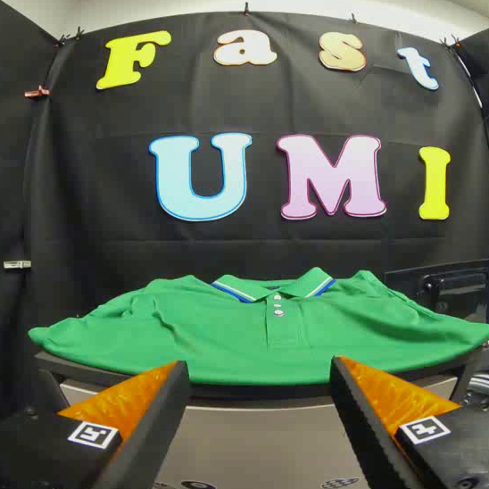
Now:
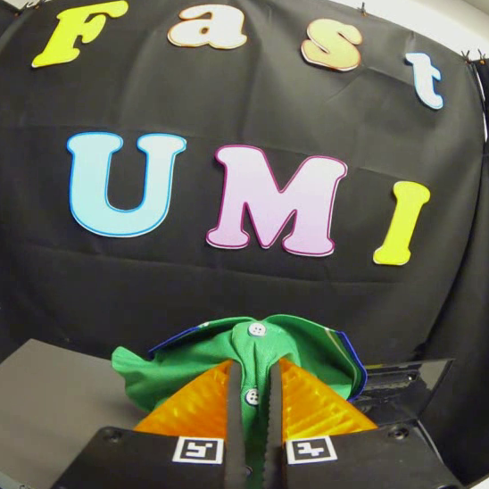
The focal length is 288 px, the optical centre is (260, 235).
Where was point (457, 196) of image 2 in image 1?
[472, 156]
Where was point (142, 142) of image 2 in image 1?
[215, 140]
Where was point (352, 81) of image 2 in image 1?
[365, 77]
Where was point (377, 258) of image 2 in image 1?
[423, 214]
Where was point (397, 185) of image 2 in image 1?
[422, 150]
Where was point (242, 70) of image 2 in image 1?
[280, 79]
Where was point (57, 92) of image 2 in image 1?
[127, 107]
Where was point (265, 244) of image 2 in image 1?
[330, 211]
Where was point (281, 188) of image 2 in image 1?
[334, 164]
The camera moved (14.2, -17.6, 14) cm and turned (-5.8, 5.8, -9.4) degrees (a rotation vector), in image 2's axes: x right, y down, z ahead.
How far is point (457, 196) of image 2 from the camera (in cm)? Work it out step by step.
Match in image 1: (472, 156)
Lens distortion: too large to triangulate
Depth ≈ 82.4 cm
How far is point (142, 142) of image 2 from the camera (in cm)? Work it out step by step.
Match in image 1: (215, 140)
Lens distortion: too large to triangulate
Depth ≈ 64.2 cm
